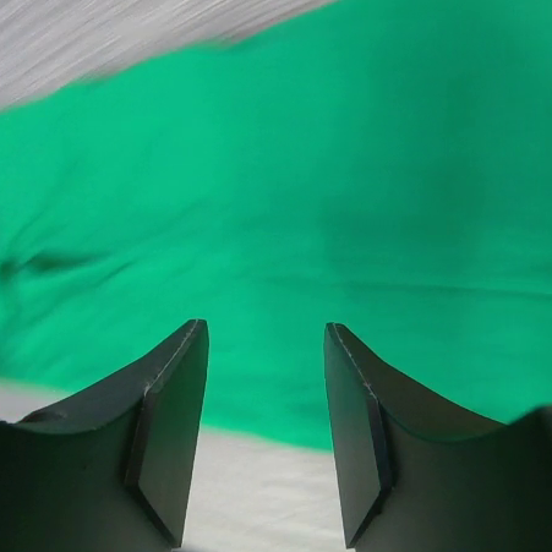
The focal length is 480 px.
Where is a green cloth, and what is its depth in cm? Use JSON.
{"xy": [421, 164], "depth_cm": 19.1}
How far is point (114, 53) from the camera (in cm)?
26.2
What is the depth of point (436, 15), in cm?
17.5
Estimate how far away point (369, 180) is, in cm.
20.4
